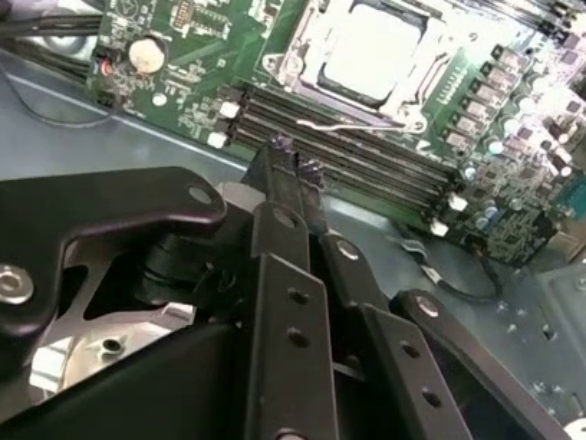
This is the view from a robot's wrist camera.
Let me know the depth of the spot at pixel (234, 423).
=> 2.6 in
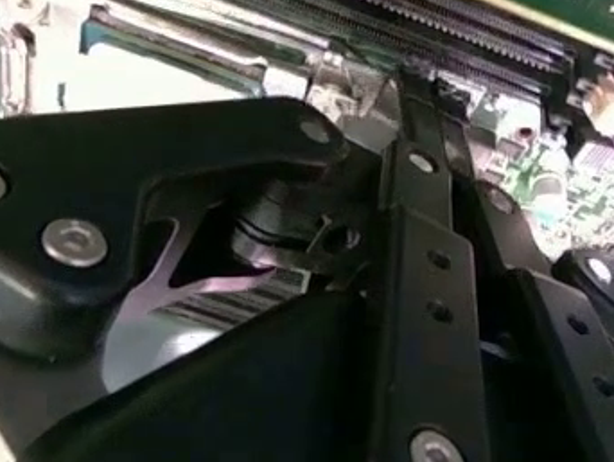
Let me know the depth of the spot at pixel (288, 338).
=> 3.1 in
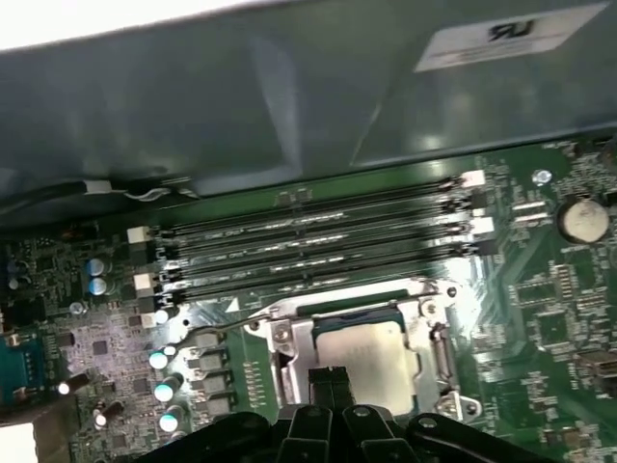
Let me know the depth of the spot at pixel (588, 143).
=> 7.1 in
